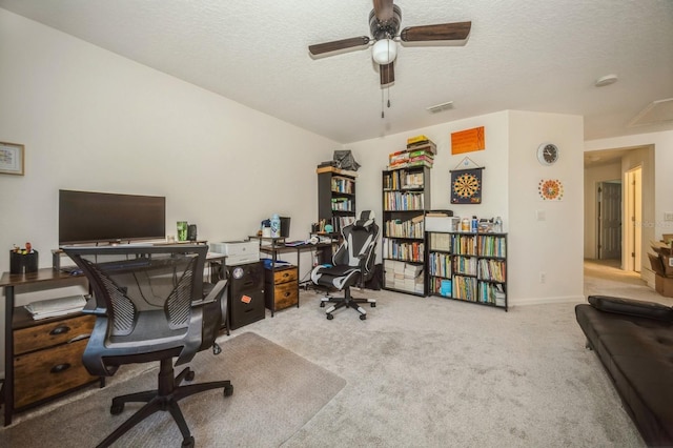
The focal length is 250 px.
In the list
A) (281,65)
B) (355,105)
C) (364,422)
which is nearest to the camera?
(364,422)

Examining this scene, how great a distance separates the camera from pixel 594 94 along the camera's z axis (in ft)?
9.14

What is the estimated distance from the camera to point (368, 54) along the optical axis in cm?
218

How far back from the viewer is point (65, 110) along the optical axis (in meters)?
1.97

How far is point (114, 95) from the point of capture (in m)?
2.19

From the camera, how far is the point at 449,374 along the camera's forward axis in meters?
1.80

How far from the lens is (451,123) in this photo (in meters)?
3.68

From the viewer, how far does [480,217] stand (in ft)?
11.5

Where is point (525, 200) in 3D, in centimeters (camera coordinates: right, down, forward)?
(250, -31, 334)

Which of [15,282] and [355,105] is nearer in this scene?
[15,282]

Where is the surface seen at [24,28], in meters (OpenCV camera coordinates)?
(-2.23, -1.40, 1.81)

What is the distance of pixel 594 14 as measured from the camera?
67.7 inches

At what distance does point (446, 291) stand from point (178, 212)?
344 centimetres

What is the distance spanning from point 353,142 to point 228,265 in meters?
3.21

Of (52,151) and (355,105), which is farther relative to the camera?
(355,105)

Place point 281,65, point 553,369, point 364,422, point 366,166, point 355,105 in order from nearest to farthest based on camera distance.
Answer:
point 364,422 → point 553,369 → point 281,65 → point 355,105 → point 366,166

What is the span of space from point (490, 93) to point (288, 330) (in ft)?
11.0

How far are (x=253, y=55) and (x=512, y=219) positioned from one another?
3524 mm

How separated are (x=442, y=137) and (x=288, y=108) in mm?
2263

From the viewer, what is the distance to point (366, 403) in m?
1.53

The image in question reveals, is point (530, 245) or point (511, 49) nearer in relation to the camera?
point (511, 49)

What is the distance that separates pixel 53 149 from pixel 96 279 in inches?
61.3

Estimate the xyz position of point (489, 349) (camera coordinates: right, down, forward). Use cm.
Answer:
(129, 106, 213)
